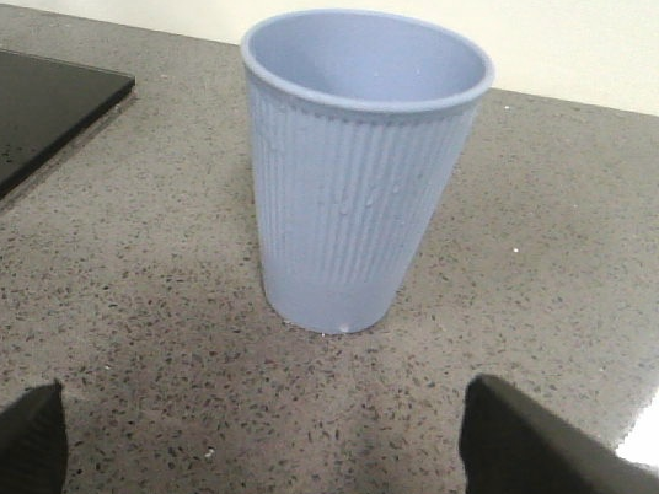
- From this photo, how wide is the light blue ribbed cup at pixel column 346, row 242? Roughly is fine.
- 7 centimeters
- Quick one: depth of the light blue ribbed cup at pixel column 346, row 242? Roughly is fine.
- 20 centimeters
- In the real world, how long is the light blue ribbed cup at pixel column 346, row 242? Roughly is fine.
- 11 centimeters
